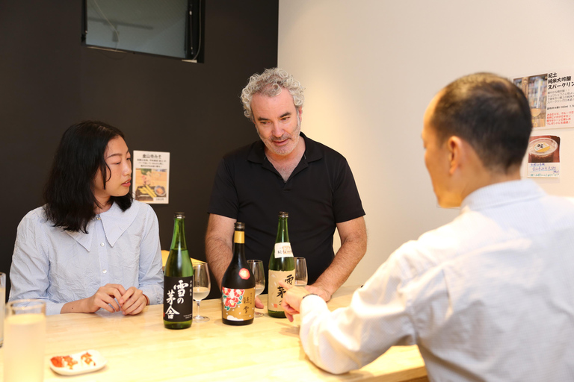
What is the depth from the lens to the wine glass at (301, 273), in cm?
167.9
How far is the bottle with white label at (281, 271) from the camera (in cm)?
165.7
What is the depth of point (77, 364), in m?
1.142
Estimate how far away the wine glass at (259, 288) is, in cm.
160.6
